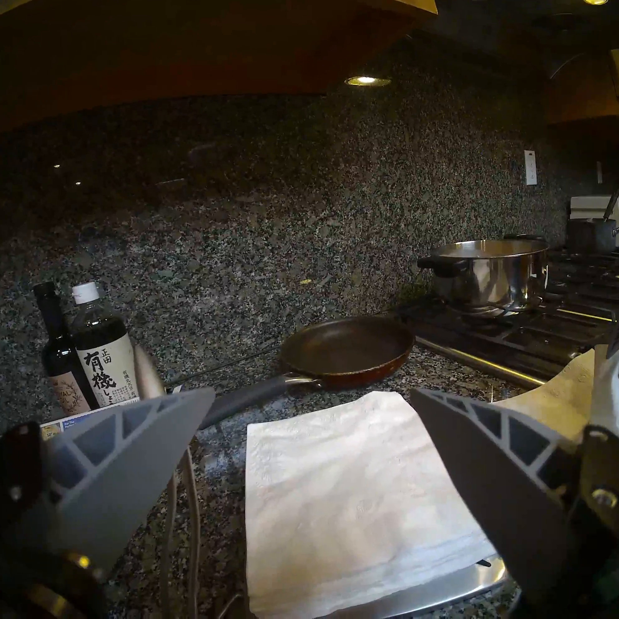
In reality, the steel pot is 8 inches wide.
